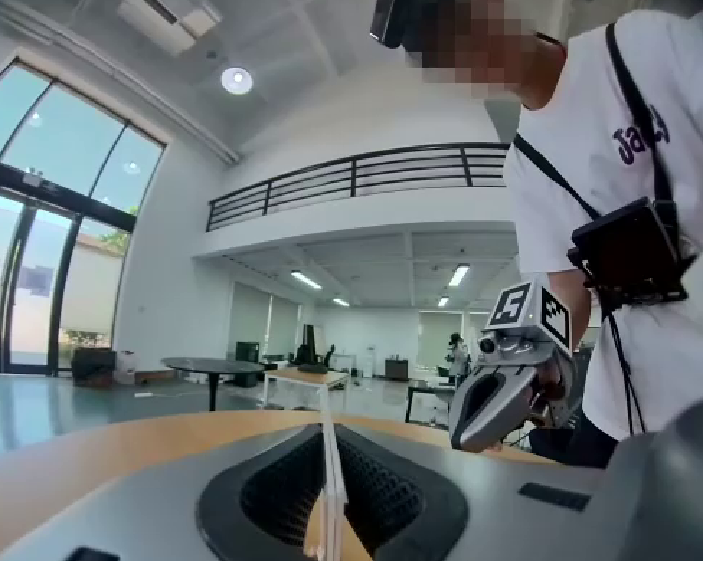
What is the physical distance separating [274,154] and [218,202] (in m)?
1.31

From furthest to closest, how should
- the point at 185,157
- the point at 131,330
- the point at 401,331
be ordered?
the point at 401,331 > the point at 185,157 > the point at 131,330

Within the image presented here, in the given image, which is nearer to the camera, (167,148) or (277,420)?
(277,420)

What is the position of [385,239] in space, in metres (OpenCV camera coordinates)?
(0.466, -0.568, 3.057)

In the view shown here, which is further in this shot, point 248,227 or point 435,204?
point 248,227

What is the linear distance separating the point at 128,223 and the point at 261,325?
3499 mm

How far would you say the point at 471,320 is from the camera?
5834 millimetres

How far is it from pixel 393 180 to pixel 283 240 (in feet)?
5.22

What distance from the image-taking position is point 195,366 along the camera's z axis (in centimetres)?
105.0

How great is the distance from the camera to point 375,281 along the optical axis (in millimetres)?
4774

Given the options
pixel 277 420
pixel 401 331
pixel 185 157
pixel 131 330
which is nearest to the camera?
pixel 277 420

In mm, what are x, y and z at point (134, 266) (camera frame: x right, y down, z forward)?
(-3039, -346, 2280)

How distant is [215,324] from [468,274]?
4772 millimetres

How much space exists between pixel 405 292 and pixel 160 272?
5.04 meters

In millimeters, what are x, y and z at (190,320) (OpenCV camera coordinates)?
(-2721, 588, 3089)

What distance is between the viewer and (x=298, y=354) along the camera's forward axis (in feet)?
19.33

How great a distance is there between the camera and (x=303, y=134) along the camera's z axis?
11.097ft

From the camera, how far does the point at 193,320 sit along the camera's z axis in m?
3.14

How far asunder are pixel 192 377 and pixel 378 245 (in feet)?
11.98

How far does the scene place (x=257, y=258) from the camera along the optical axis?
3.89m

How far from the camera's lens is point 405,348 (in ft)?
18.50

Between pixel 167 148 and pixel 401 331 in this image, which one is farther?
pixel 401 331

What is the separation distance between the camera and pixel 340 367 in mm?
6022
